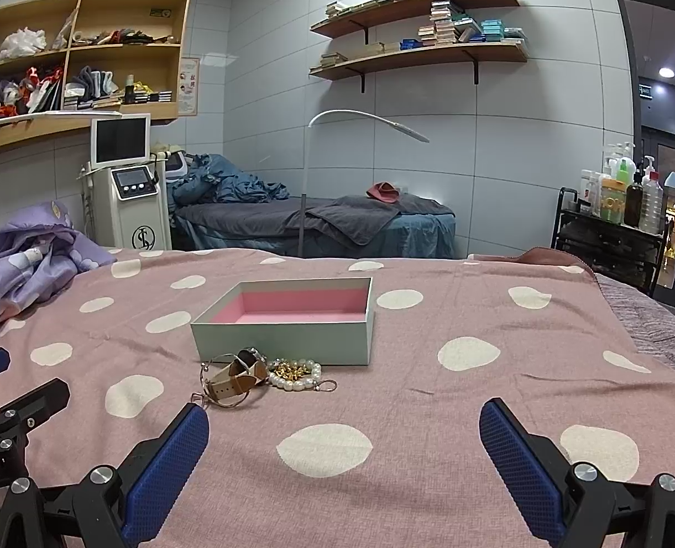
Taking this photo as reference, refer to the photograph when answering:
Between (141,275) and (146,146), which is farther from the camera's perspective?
(146,146)

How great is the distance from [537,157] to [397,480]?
57.44 inches

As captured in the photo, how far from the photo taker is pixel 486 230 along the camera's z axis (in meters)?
1.459

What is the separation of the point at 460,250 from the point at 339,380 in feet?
4.642

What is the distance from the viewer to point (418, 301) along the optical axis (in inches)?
18.96

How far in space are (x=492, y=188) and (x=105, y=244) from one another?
185.0cm

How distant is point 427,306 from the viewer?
0.459 meters

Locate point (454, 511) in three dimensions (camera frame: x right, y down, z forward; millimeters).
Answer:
(67, 134, 150)

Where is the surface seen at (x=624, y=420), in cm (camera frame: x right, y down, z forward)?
(23.9, 11.4, 18.5)

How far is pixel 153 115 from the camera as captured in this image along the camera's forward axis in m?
1.575

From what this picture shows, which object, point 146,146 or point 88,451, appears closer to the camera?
point 88,451

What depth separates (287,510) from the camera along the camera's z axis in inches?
6.47

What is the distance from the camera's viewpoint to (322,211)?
1.183m

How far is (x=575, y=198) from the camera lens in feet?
2.784

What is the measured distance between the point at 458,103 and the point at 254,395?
1.576m

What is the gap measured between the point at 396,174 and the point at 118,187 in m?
1.412

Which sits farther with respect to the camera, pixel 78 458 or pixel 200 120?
pixel 200 120

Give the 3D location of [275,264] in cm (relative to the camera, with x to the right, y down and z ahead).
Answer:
(-12.9, -2.0, 70.3)

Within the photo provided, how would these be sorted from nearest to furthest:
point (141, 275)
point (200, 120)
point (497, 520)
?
point (497, 520)
point (141, 275)
point (200, 120)

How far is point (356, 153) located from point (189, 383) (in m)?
1.789

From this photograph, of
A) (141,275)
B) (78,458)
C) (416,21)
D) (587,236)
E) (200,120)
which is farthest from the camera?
(200,120)

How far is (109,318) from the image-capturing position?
451mm

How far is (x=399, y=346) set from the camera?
0.365 meters
